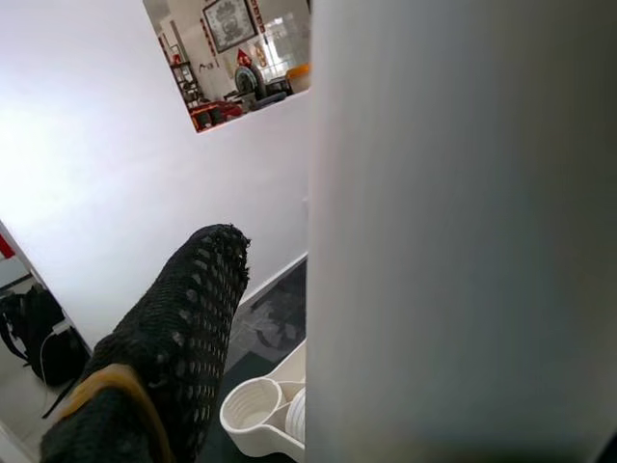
### Given 84 mm, is pixel (564, 165) nearer the camera than that? Answer yes or no.
Yes

### how far away is pixel (200, 249) from pixel (357, 276)
Use mm. Leave out the unit.
41

### From the camera's point of view, which is nearer: pixel (176, 332) or pixel (555, 44)?
pixel (555, 44)

### Checking: how far is pixel (529, 341) from my camera right now, in mm? Leave out the unit.
53

### Would you say pixel (200, 249) sits under 100 mm away from the camera? Answer yes or no.
Yes

